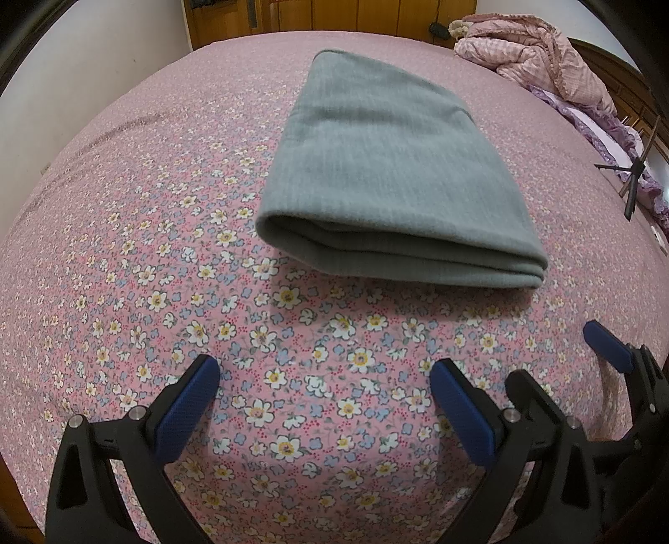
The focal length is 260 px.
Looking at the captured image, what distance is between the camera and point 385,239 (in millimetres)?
103

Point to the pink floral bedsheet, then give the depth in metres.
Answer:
(292,418), 0.106 metres

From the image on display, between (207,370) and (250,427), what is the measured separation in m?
0.03

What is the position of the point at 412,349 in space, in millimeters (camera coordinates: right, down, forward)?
(44, 31, 122)

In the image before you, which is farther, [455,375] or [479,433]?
[455,375]

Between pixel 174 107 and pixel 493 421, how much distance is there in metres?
0.41

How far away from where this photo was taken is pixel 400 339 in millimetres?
124

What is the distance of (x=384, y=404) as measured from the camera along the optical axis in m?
0.11

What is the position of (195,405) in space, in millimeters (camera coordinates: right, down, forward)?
(-50, 46, 84)

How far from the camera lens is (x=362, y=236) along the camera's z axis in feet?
0.34

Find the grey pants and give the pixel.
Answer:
(388, 176)

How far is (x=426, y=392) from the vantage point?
113 millimetres

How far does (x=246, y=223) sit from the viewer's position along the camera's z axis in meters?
0.15

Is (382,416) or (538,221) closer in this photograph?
(382,416)

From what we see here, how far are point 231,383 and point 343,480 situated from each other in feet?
0.23

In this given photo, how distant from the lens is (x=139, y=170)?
0.18m

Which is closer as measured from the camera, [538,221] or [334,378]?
[334,378]

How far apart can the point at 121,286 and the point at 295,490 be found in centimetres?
15.5

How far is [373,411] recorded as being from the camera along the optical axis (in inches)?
4.27
